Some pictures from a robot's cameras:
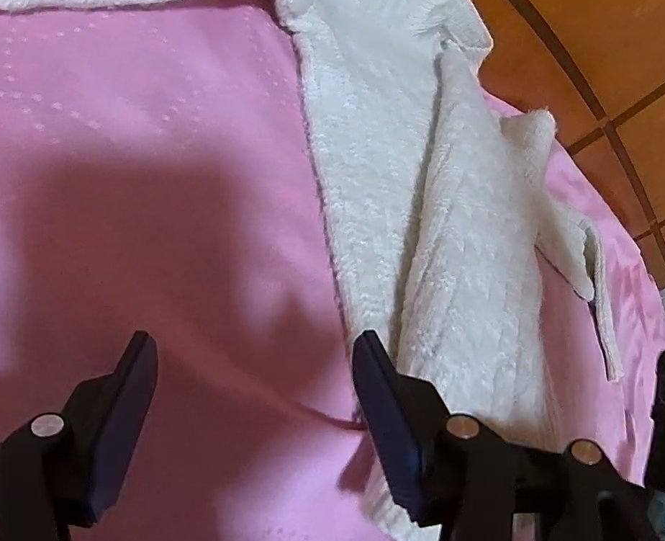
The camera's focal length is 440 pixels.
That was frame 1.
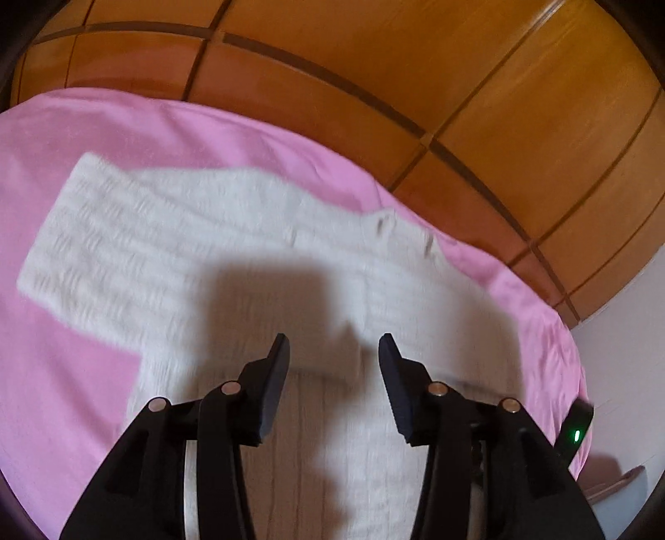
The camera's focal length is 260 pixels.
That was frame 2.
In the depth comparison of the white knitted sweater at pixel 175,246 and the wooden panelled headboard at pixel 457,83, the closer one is the white knitted sweater.
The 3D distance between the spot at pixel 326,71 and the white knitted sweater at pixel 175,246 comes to 12 in.
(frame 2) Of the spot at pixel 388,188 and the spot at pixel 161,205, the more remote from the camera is the spot at pixel 388,188.
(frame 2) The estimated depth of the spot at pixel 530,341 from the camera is 18 in.
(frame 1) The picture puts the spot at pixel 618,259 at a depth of 27 in.
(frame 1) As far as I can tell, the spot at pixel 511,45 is 18 in from the camera.
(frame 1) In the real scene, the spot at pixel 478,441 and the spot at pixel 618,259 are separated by 31 in, point to point.
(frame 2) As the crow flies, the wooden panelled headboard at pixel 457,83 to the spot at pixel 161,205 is 16 in.
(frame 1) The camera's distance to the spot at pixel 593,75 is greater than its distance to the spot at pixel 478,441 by 16 in.
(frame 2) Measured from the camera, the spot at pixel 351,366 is 7 in away.
